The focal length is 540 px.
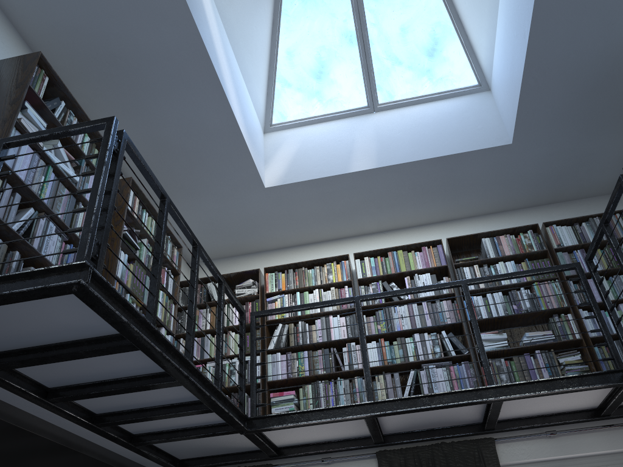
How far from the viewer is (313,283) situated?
5193 mm

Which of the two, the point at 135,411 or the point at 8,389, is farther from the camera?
the point at 135,411

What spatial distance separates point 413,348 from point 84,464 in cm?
265

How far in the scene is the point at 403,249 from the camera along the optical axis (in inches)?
206

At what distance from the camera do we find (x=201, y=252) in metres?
3.53

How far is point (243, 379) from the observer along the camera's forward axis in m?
3.97

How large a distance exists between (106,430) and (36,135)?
6.79 feet

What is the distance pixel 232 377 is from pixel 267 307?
2.34 ft

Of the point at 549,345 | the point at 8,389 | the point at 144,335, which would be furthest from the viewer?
the point at 549,345

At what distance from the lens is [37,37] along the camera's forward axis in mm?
3547

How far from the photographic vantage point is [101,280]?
2.19 meters

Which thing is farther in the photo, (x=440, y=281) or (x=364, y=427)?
(x=440, y=281)

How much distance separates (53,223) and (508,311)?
363 centimetres

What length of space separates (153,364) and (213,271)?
93 cm

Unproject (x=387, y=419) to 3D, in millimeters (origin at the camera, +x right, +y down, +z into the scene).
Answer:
(576, 1583, 4101)

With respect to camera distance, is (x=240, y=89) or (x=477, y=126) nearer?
(x=240, y=89)

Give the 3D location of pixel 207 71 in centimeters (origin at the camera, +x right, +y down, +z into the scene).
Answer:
(-75, -101, 386)

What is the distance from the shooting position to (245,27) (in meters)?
4.59

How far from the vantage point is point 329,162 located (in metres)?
4.99

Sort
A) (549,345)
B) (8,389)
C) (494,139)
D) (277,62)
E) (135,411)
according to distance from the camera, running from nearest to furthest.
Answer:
(8,389)
(135,411)
(549,345)
(494,139)
(277,62)

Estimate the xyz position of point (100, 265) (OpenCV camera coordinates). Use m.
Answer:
(-0.87, 0.22, 2.22)

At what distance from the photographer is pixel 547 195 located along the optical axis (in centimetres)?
536

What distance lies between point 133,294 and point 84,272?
1.84m
